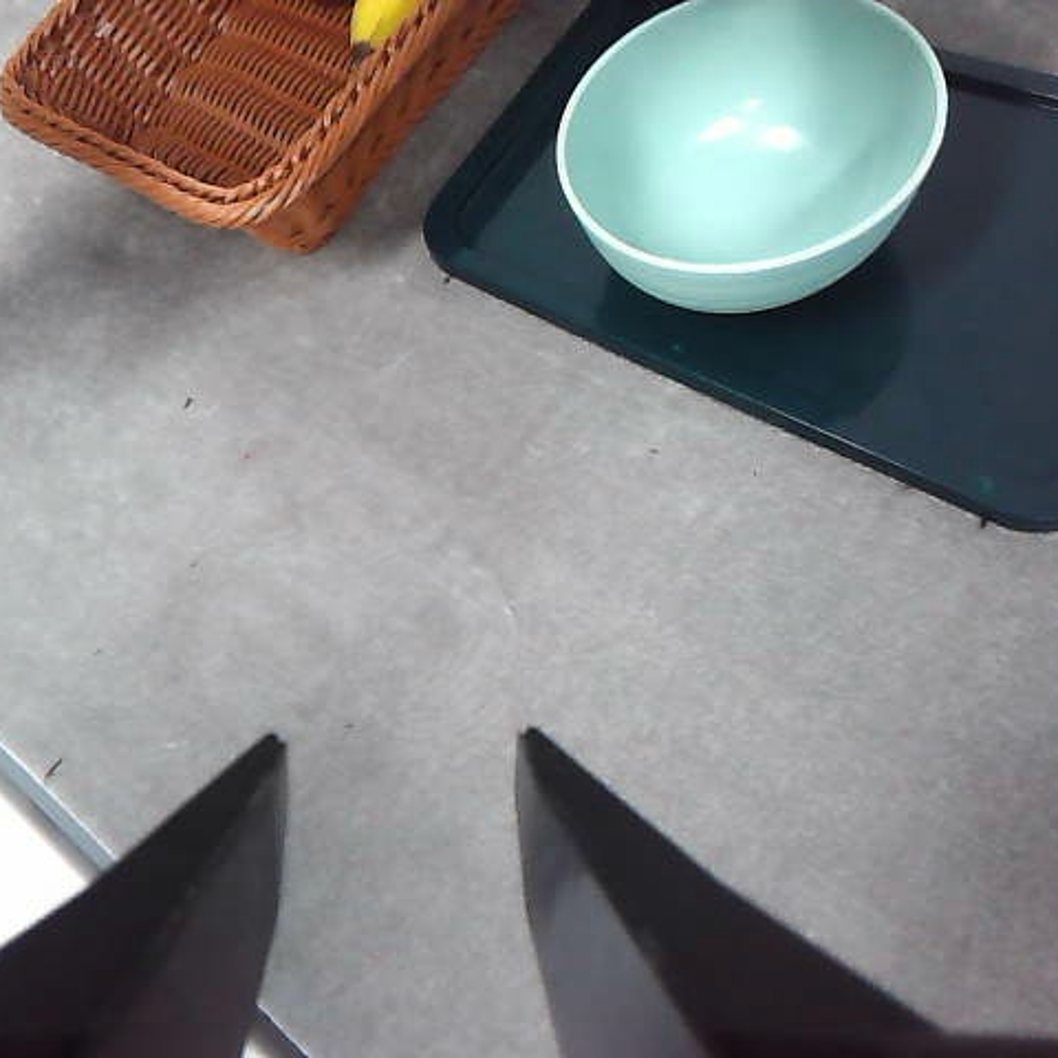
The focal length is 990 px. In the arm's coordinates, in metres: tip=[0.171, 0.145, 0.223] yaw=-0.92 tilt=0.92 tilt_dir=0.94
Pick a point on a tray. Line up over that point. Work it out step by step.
Tray: pixel (935, 364)
Going straight down, the gripper lands at: (633, 945)
Offset right in the image ≈ 0.117 m
Offset up in the image ≈ 0.174 m
Image right, in the arm's axes = (cos(yaw), sin(yaw)) = (cos(-0.92), sin(-0.92)) = (0.606, -0.796)
Image up, in the arm's axes = (-sin(yaw), cos(yaw)) = (0.796, 0.606)
Move = offset right × image right + offset up × image up = 0.117 × (0.606, -0.796) + 0.174 × (0.796, 0.606) = (0.209, 0.012) m
New position = tip + move = (0.171, 0.145) + (0.209, 0.012) = (0.380, 0.157) m
Distance to move = √(0.209² + 0.012²) = 0.209 m
Lined up to begin with (within 0.02 m)? 0.209 ≥ 0.02, so no
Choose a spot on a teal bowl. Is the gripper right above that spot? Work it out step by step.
Teal bowl: pixel (743, 148)
Going straight down, the gripper lands at: (633, 945)
Offset right in the image ≈ 0.073 m
Offset up in the image ≈ 0.279 m
Image right, in the arm's axes = (cos(yaw), sin(yaw)) = (cos(-0.92), sin(-0.92)) = (0.606, -0.796)
Image up, in the arm's axes = (-sin(yaw), cos(yaw)) = (0.796, 0.606)
Move = offset right × image right + offset up × image up = 0.073 × (0.606, -0.796) + 0.279 × (0.796, 0.606) = (0.266, 0.111) m
New position = tip + move = (0.171, 0.145) + (0.266, 0.111) = (0.437, 0.256) m
Distance to move = √(0.266² + 0.111²) = 0.288 m
Lined up (within 0.02 m)? 0.288 ≥ 0.02, so no
